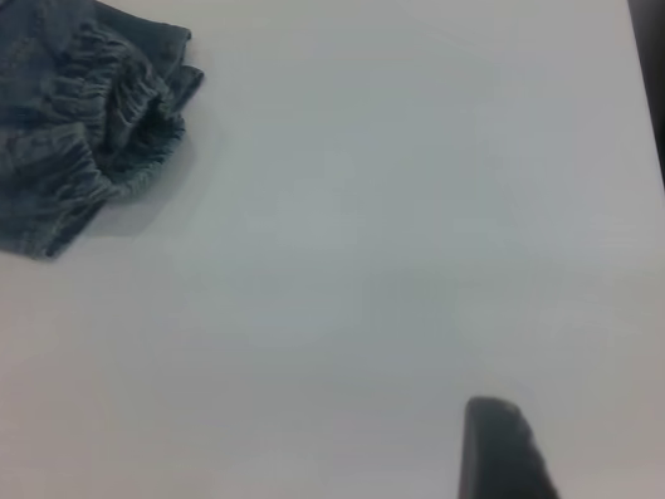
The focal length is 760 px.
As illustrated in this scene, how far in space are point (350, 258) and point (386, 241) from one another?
0.025m

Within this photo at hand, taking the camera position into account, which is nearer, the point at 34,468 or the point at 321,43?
the point at 34,468

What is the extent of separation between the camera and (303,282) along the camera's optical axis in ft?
1.503

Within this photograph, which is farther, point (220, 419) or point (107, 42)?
point (107, 42)

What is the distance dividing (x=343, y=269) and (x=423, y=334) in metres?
0.063

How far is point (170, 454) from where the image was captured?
1.329 ft

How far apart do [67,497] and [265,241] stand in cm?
18.0

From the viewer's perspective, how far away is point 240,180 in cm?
49.9

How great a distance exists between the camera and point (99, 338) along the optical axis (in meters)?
0.441

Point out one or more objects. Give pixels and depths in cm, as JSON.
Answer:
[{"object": "pants", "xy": [43, 115], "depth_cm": 49.6}]

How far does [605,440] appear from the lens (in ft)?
1.328

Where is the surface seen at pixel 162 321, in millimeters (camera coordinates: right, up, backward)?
(-99, -42, -447)

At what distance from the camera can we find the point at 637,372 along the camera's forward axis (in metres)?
0.424

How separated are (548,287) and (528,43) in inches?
7.95

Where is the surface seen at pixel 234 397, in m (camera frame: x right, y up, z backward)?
(-0.054, -0.082, -0.421)

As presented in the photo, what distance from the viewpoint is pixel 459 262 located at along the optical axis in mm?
463

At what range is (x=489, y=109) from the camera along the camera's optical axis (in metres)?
0.526

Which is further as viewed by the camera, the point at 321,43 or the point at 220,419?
the point at 321,43
